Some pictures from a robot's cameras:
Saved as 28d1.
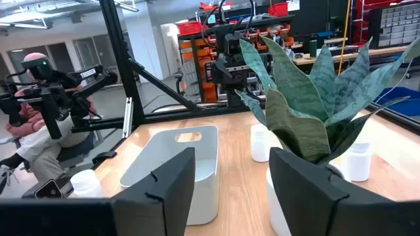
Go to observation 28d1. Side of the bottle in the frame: left.
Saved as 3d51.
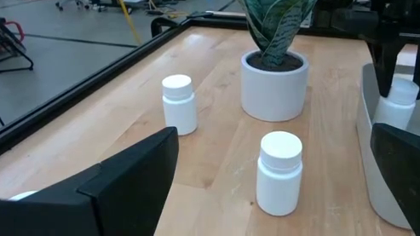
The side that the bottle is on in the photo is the right.
